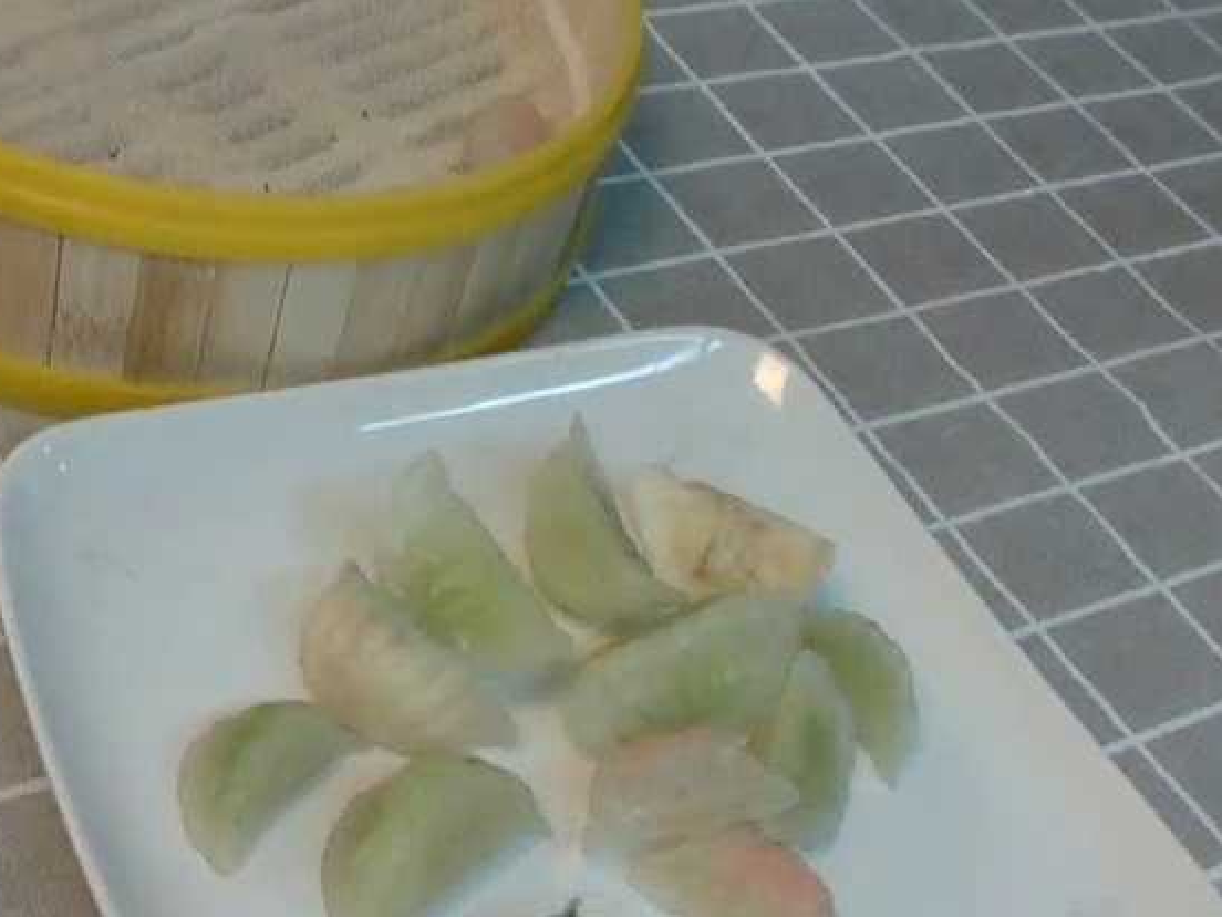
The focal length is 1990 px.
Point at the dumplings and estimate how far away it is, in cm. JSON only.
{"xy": [448, 840], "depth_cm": 40.5}
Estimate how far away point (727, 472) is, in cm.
53.3
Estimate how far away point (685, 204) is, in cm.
63.3
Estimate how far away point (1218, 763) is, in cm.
51.5
